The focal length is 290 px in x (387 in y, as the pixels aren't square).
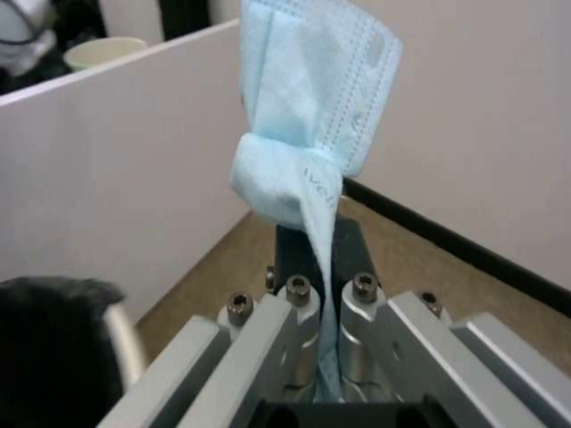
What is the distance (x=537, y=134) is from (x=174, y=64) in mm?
738

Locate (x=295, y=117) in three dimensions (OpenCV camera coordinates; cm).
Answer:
(0.3, -2.8, 11.4)

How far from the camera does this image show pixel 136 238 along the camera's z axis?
22.56 inches

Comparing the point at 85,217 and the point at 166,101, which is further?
the point at 166,101

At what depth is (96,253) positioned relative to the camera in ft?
1.678

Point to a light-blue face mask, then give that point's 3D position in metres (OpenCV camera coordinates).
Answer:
[310,119], at (0.009, -0.028, 0.114)

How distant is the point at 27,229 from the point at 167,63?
11.58 inches

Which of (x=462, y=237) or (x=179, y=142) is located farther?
(x=462, y=237)

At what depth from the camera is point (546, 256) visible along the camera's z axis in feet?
2.226

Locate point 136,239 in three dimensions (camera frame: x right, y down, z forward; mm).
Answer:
(-301, 38, 574)

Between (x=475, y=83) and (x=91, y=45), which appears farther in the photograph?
(x=91, y=45)

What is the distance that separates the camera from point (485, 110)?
0.637 meters

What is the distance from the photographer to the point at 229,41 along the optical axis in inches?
24.71

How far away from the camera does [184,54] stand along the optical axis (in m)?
0.544

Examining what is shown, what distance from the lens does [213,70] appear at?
2.011 ft

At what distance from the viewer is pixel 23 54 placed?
23.27 inches

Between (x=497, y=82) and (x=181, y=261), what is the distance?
30.09 inches

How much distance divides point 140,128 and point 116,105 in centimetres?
5.0
